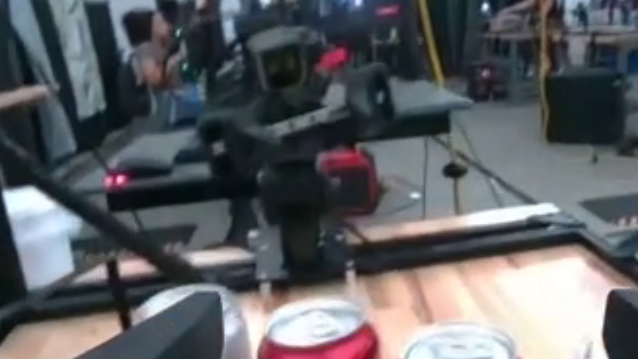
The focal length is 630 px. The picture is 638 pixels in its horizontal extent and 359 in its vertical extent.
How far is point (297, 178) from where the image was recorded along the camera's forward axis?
74.5cm

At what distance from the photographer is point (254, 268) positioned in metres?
0.817

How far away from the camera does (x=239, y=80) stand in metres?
0.639

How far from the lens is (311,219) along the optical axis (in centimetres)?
79.1

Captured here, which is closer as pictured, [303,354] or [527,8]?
[303,354]

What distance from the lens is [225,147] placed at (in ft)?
1.917

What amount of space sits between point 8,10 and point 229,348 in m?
4.122

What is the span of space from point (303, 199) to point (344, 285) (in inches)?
4.69

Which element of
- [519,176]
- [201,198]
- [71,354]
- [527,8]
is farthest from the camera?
[527,8]

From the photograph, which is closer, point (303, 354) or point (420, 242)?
point (303, 354)

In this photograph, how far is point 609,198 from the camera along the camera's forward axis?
3463 mm

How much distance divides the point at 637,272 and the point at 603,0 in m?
4.708

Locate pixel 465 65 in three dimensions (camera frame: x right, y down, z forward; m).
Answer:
(1.201, -0.926, 5.143)

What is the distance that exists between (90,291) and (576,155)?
13.779 ft

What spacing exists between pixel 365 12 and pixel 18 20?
3395mm

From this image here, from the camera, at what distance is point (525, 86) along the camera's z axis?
504.8 cm

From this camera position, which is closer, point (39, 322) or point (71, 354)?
point (71, 354)

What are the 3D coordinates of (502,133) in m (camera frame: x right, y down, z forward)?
(1.508, -0.372, 5.122)

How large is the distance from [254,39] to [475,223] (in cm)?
46.7

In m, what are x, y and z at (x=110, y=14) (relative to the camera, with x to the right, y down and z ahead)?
(-1.535, -1.216, 4.861)

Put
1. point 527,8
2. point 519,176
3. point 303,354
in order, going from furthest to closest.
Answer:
point 527,8 > point 519,176 > point 303,354

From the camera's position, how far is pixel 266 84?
0.610 meters

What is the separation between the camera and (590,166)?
411.2 centimetres
